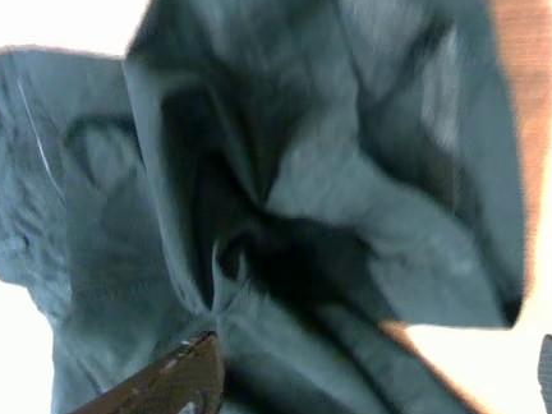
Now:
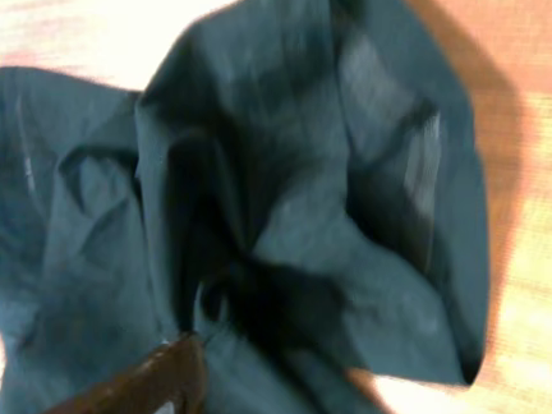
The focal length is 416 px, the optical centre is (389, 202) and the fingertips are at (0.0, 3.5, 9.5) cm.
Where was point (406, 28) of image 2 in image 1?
out of view
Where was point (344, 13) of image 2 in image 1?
out of view
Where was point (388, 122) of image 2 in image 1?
[397, 47]
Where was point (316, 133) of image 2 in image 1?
[320, 70]
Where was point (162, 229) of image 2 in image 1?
[167, 188]
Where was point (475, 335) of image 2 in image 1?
[513, 274]
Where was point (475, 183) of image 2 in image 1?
[503, 100]
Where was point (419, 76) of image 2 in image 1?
out of view
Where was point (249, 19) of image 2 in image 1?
out of view
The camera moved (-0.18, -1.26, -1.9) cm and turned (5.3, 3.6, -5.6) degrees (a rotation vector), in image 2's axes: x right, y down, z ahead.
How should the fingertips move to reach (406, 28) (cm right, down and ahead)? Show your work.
Same point in image 1: out of view, so can't triangulate
Estimated depth ≈ 20.3 cm
Right of the camera = (x − centre x) × depth ÷ focal length = (406 − 389) × 20.3 ÷ 416 = 0.8 cm
Down from the camera = (y − centre y) × depth ÷ focal length = (28 − 202) × 20.3 ÷ 416 = -8.5 cm
From the fingertips = (right, down, depth) − fingertips = (0.8, -8.5, 20.3) − (0.0, 3.5, 9.5) = (0.8, -12.0, 10.8) cm
Between the fingers? no
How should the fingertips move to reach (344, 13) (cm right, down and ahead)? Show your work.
Same point in image 1: out of view, so can't triangulate
Estimated depth ≈ 21.9 cm
Right of the camera = (x − centre x) × depth ÷ focal length = (344 − 389) × 21.9 ÷ 416 = -2.4 cm
Down from the camera = (y − centre y) × depth ÷ focal length = (13 − 202) × 21.9 ÷ 416 = -9.9 cm
From the fingertips = (right, down, depth) − fingertips = (-2.4, -9.9, 21.9) − (0.0, 3.5, 9.5) = (-2.4, -13.4, 12.4) cm
Between the fingers? no
